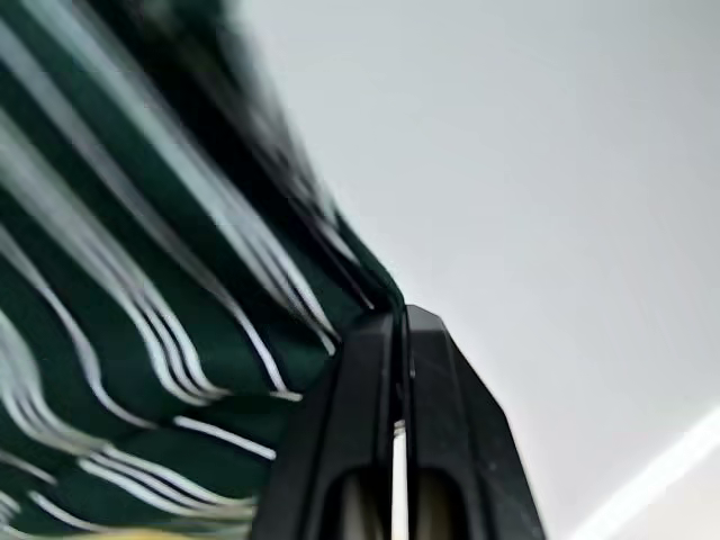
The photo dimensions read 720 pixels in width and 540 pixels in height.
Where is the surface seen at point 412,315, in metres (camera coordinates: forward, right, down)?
(0.081, 0.011, 0.006)

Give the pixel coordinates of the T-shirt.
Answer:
(134, 338)

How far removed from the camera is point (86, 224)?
0.432 feet

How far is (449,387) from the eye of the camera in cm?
6.3

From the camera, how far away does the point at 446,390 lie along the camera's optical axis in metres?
0.06

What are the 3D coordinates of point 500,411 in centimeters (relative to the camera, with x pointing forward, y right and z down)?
(6.2, 2.4, 2.2)

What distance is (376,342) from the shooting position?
7.4 cm

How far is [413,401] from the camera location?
0.200ft

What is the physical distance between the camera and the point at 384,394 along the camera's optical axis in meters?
0.06

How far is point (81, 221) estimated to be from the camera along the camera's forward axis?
5.22 inches

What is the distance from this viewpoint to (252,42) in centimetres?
13.7
